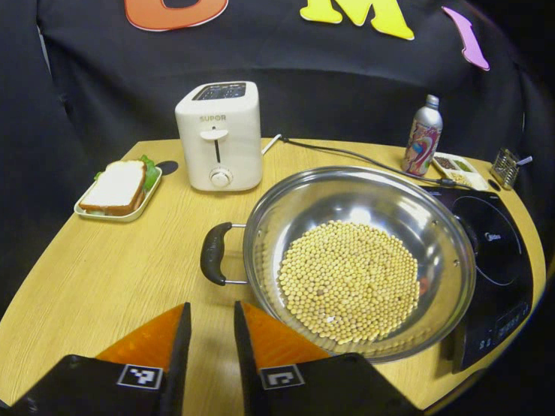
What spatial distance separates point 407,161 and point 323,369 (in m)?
0.48

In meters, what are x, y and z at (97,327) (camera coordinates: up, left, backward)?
(-0.154, 0.185, -0.176)

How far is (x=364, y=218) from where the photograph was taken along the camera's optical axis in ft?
1.06

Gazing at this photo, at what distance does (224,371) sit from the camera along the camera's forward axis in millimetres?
171

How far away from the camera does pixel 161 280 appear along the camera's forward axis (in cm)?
24.1

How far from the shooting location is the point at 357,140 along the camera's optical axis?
2.158 feet

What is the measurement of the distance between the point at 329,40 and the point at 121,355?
714 mm

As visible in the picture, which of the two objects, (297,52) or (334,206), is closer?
(334,206)

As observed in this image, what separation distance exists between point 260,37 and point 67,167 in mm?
650

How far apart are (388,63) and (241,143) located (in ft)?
1.81

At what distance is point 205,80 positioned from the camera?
50.4cm

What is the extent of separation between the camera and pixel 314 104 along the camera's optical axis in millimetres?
579

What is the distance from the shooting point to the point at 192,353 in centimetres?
18.1

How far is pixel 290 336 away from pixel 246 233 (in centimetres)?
13.0

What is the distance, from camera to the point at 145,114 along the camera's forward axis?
52.5 centimetres

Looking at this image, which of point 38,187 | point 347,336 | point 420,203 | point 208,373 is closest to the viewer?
point 208,373

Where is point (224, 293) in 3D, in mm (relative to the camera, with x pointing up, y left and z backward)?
(-105, 53, -240)

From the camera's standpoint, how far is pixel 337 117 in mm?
608

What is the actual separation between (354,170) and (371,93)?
0.43m

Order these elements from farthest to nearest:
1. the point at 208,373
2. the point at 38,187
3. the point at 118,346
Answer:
the point at 38,187 > the point at 208,373 > the point at 118,346

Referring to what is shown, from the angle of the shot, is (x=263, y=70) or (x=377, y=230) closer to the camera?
(x=377, y=230)

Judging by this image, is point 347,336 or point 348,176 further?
point 348,176

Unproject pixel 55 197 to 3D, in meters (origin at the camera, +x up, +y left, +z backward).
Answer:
(0.033, 0.586, -0.438)
